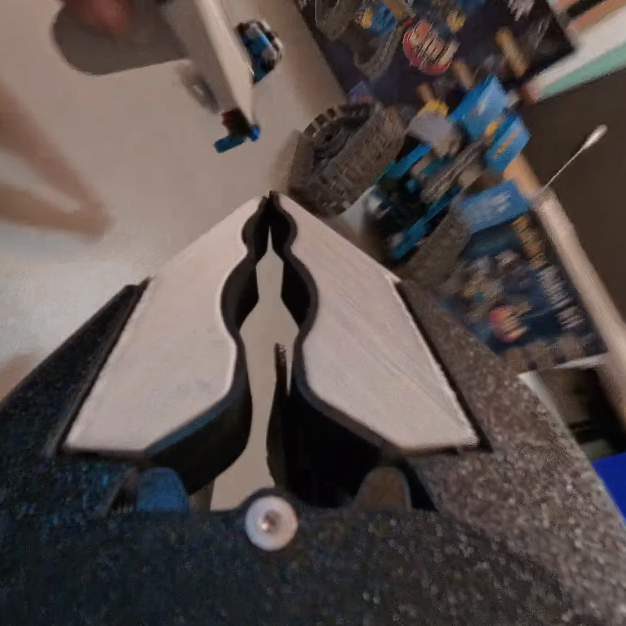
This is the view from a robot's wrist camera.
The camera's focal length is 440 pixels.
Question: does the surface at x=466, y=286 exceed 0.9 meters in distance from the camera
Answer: No.

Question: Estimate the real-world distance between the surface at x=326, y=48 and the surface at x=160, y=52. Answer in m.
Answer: 0.436

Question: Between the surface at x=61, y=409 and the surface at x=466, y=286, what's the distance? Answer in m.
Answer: 0.456

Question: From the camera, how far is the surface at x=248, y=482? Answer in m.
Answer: 0.219

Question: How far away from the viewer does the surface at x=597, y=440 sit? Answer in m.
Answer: 2.283

